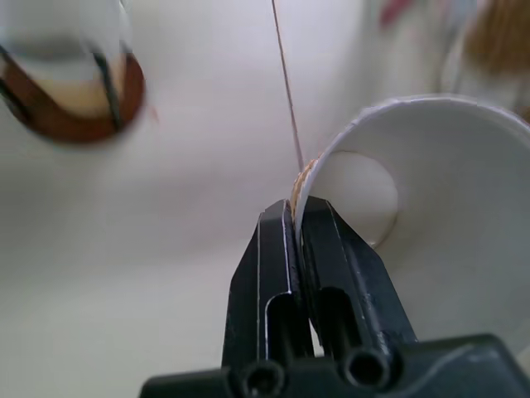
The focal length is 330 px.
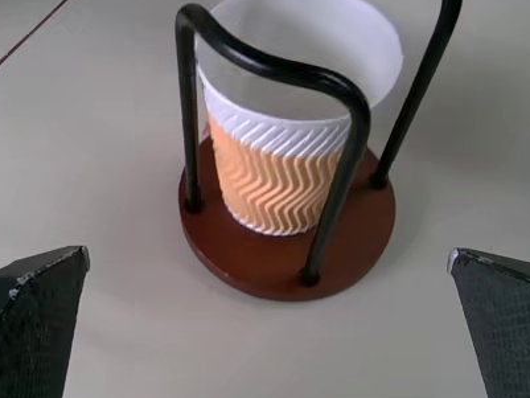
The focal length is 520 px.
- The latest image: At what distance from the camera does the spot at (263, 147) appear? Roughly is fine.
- 17 cm
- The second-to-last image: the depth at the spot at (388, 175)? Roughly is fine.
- 13 cm
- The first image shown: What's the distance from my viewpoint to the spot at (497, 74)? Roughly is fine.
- 26 cm
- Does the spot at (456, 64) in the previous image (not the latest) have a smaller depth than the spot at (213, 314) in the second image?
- No
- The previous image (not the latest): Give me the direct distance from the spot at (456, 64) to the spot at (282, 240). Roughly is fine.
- 30 cm
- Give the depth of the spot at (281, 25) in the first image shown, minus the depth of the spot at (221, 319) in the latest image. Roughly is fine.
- 12 cm
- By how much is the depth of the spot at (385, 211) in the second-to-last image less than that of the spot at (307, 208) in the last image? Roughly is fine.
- 7 cm
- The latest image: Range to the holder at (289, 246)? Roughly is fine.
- 23 cm
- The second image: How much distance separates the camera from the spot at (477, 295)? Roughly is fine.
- 9 cm
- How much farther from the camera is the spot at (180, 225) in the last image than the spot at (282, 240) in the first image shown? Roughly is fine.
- 16 cm
